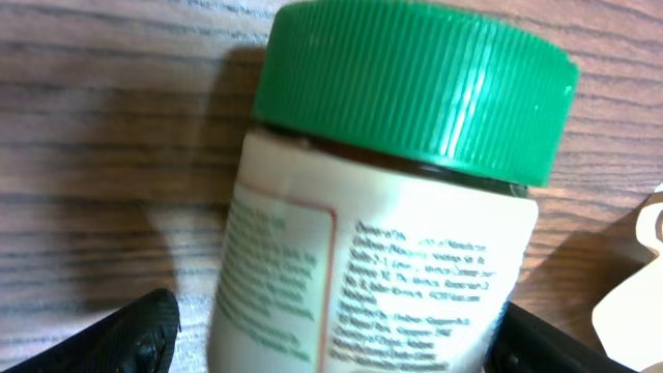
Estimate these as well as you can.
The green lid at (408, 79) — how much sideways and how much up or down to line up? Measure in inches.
right by 0.5 and up by 2.5
